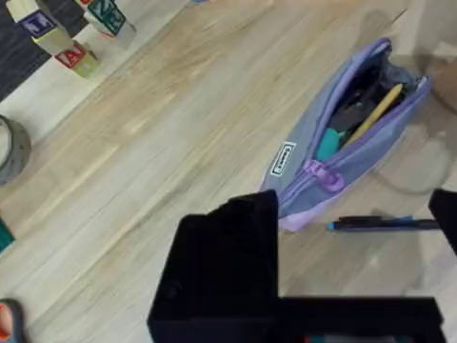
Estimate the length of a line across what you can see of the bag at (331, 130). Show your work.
Real span ≈ 8.6 cm
Edges: (307, 110), (373, 164)
Span in the image = √((373 − 307)² + (164 − 110)²) = 85 px
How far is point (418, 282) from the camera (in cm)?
38.3
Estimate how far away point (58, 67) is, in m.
0.485
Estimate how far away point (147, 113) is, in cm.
45.7
